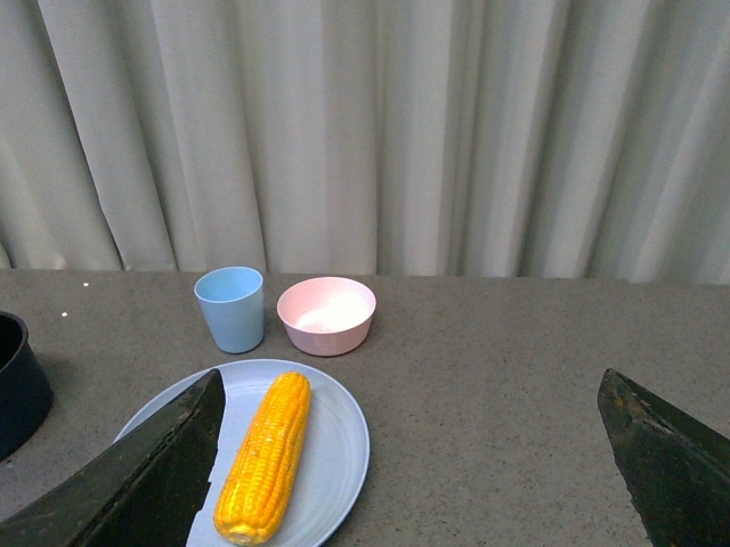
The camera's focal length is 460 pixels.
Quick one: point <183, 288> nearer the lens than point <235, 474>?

no

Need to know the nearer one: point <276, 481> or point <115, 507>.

point <115, 507>

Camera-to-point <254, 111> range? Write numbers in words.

six hundred millimetres

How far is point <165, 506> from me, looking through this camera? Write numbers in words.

seventy-seven millimetres

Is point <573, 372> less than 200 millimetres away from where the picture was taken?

no

